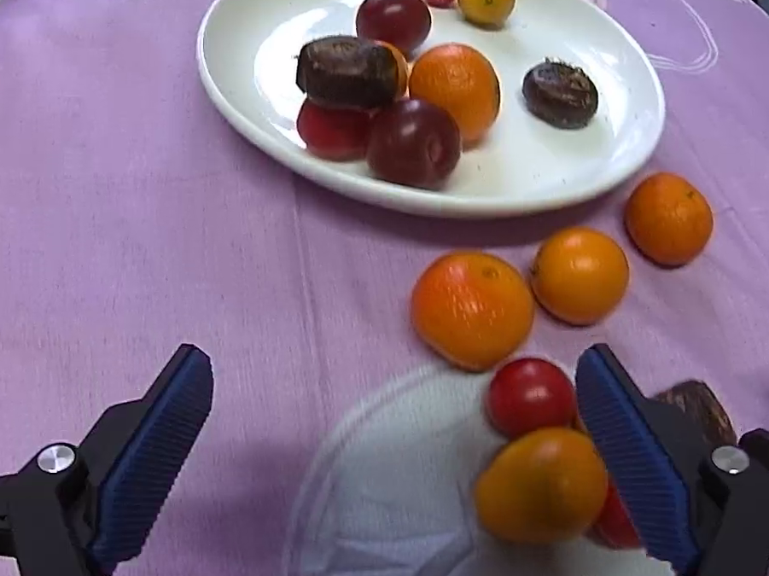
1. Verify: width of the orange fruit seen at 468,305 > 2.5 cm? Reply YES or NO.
YES.
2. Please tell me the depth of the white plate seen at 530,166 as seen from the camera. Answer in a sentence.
From the lens, the white plate seen at 530,166 is about 24.7 cm away.
